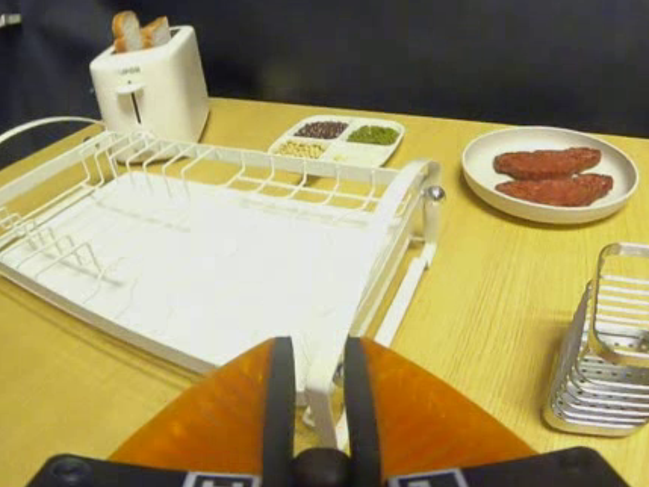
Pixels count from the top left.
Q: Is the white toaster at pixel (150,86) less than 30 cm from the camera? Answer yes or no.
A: no
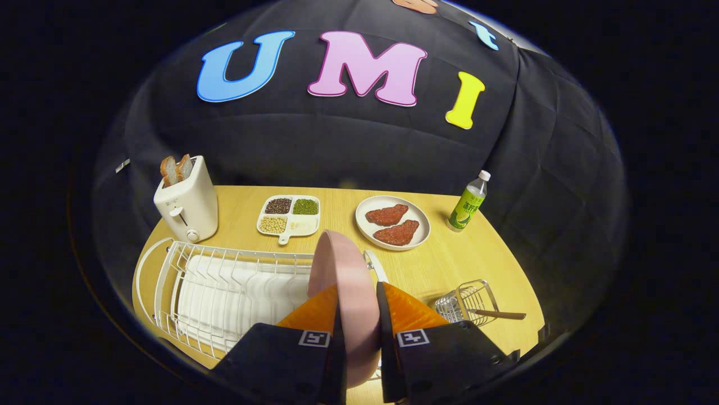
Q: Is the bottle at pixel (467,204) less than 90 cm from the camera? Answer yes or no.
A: yes
